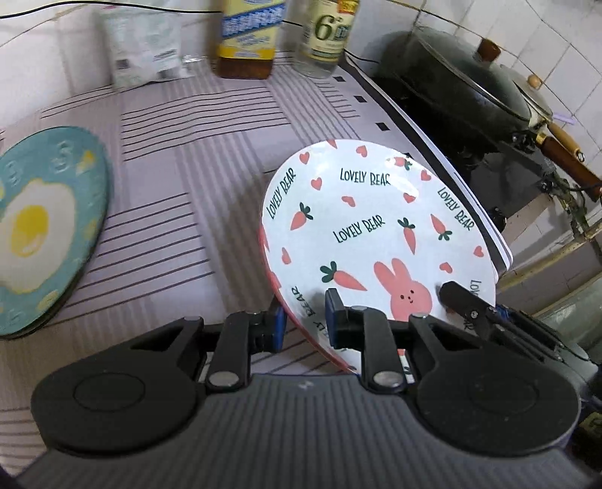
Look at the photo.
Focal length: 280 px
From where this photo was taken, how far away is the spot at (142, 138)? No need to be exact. 9 inches
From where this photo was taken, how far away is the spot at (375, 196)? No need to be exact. 9 inches
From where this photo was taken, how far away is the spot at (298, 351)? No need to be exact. 7 inches
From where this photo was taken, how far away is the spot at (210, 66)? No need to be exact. 13 inches
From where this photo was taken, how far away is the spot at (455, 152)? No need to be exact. 16 inches
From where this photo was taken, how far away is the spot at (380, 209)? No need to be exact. 9 inches
